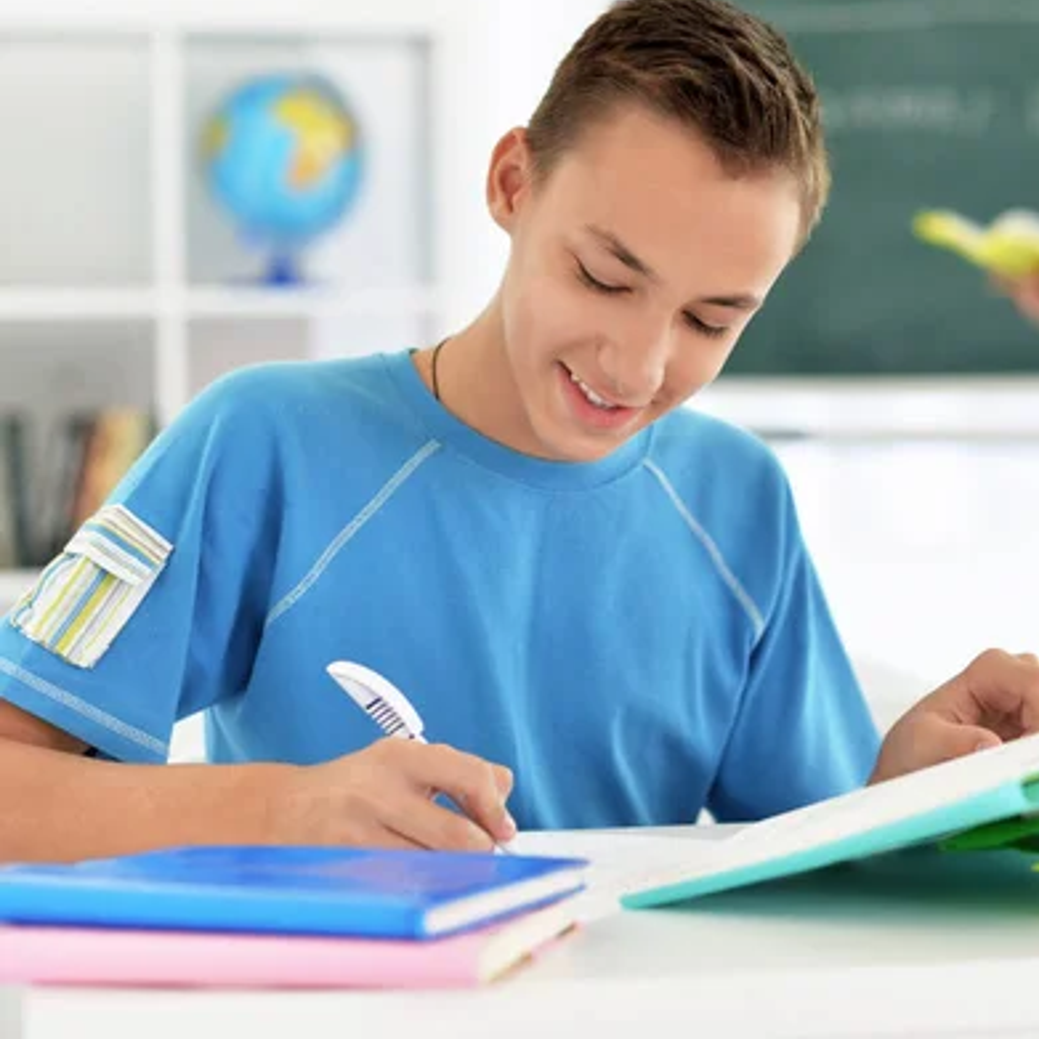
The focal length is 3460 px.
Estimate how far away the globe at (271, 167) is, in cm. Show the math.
Opposite edges: (281, 75), (281, 286)
Real span ≈ 24.5 cm
Span in the image = 286 - 75 = 211 px
Depth = focal length * real span / span in the image = 3460 * 24.5 / 211 = 401.8 cm
